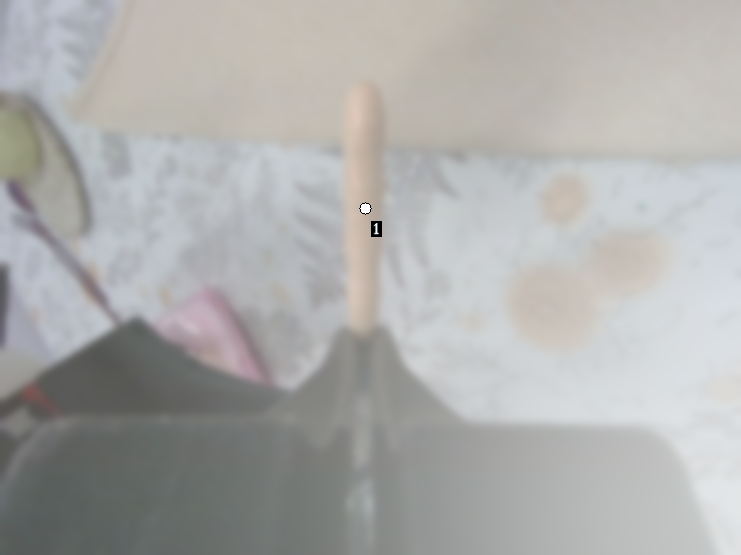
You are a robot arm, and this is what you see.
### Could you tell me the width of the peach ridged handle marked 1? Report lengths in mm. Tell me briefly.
The breadth of the peach ridged handle marked 1 is about 10 millimeters.

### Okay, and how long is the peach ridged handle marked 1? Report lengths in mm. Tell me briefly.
The estimate for the length of the peach ridged handle marked 1 is 73 millimeters.

